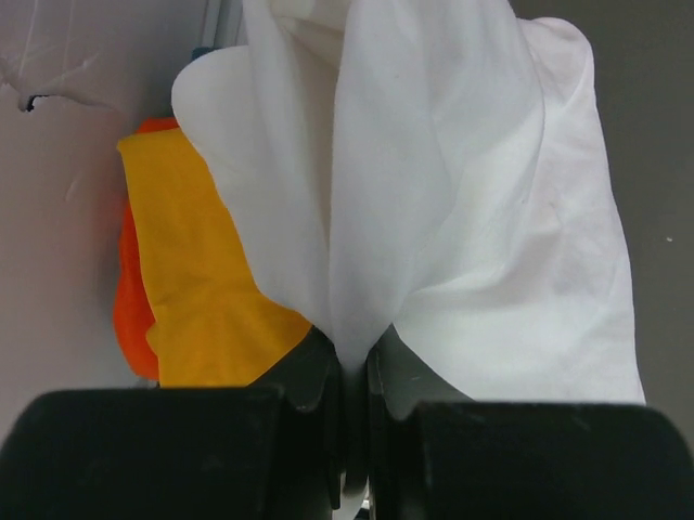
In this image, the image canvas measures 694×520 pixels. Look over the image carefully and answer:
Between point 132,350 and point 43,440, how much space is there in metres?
0.285

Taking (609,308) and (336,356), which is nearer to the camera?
(336,356)

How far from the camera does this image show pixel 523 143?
170 mm

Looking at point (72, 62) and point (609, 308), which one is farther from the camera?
point (72, 62)

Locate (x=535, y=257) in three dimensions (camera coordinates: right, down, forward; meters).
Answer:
(0.082, -0.002, 0.189)

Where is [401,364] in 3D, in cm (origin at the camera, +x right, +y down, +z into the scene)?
(1.1, 2.2, 9.1)

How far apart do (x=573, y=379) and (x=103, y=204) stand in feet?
0.979

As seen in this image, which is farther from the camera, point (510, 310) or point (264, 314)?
point (264, 314)

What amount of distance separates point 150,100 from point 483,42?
0.239 metres

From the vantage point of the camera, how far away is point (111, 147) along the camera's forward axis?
273 mm

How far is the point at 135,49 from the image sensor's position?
26.8cm

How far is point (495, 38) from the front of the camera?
0.507 feet

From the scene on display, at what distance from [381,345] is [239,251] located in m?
0.149

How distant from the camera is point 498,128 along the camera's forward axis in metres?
0.166

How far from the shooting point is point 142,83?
0.283 meters

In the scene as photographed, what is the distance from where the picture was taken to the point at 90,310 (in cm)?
30.0

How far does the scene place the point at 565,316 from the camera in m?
0.194

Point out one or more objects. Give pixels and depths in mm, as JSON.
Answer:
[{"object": "white t-shirt", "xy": [487, 272], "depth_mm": 183}]
